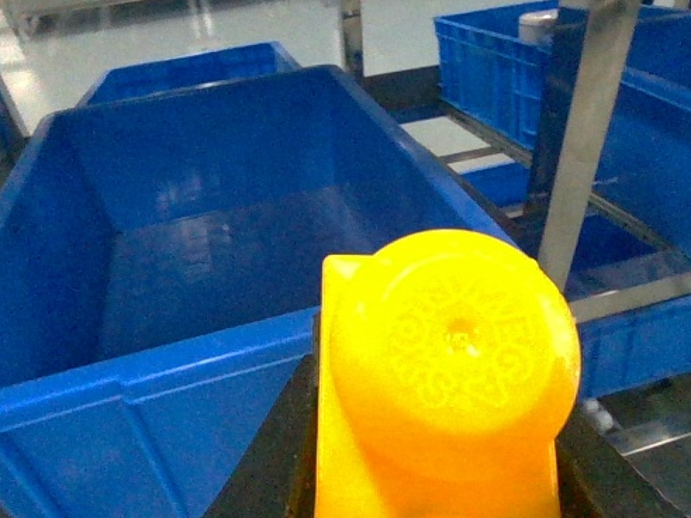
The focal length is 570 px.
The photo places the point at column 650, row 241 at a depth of 0.66 m.
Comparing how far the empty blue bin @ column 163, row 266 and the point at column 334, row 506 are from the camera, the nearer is the point at column 334, row 506.
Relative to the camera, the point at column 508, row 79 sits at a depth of 0.91 m.
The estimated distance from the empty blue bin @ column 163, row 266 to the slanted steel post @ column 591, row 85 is 0.51 m.
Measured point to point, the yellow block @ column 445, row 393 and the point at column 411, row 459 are 0.01 m apart.
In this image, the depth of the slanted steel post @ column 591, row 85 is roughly 0.40 m.
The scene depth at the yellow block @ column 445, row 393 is 0.06 m.
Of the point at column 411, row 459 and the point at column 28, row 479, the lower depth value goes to the point at column 411, row 459.
